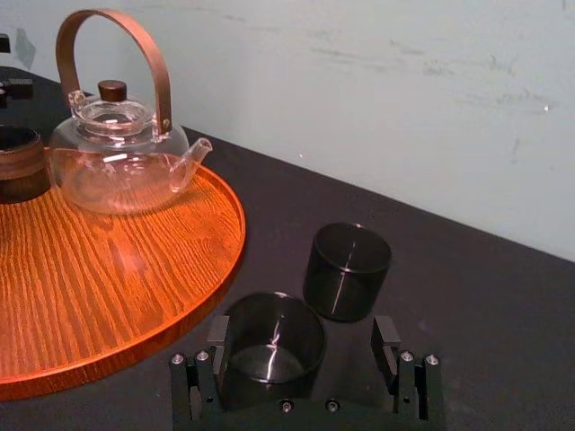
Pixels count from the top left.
### What's the distance to the surface at (x=370, y=14) from the camera position? A rough figure will do.
404mm

### Is the distance from the camera to the surface at (x=330, y=23) greater than the distance to the surface at (x=212, y=74)?
No

### Who's closer to the camera, the surface at (x=120, y=393) or the surface at (x=13, y=270)?
The surface at (x=120, y=393)

